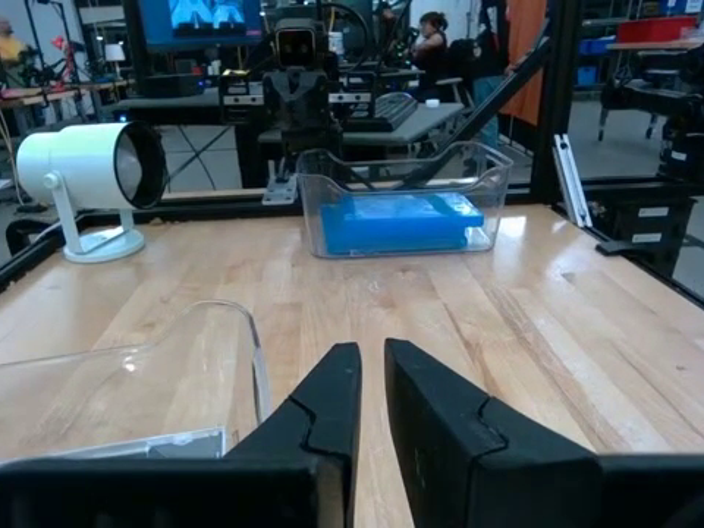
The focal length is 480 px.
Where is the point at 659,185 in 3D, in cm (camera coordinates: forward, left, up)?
(80.1, -49.9, 12.8)

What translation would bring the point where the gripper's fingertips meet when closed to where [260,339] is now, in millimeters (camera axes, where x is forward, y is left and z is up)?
(331, 90, -51)

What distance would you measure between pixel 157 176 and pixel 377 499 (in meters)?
0.527

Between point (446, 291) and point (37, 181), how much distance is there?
20.07 inches

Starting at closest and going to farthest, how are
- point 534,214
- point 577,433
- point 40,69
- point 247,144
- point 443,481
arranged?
1. point 443,481
2. point 577,433
3. point 534,214
4. point 247,144
5. point 40,69

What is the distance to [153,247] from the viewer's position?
66.3 cm

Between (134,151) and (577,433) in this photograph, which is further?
(134,151)

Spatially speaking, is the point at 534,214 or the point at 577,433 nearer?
the point at 577,433

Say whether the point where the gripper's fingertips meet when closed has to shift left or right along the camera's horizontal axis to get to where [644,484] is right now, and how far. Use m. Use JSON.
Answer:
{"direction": "right", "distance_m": 0.019}

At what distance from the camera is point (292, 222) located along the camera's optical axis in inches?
29.63

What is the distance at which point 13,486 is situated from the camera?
0.034 metres

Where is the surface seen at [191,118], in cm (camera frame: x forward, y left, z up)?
(121.0, 41.9, 37.9)

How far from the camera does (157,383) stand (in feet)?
1.249

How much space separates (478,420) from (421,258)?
1.772 feet

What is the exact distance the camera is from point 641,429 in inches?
12.97

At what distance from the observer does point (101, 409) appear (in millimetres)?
351

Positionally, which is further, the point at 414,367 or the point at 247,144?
the point at 247,144

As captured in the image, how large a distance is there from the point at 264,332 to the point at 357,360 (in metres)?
0.372

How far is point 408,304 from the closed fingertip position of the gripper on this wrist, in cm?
39.3

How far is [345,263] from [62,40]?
172.27 inches

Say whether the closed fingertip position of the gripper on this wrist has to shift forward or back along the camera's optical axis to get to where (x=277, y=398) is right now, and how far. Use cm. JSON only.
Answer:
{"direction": "forward", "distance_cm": 25.5}

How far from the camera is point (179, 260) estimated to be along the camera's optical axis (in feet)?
2.035

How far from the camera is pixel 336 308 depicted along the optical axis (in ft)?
1.611

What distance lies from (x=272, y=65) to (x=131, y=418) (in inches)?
17.13

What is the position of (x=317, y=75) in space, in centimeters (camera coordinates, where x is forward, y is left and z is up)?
(53.5, 4.0, 21.2)

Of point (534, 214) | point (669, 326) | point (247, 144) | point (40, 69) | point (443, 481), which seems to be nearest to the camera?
point (443, 481)

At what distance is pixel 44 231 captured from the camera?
0.652 metres
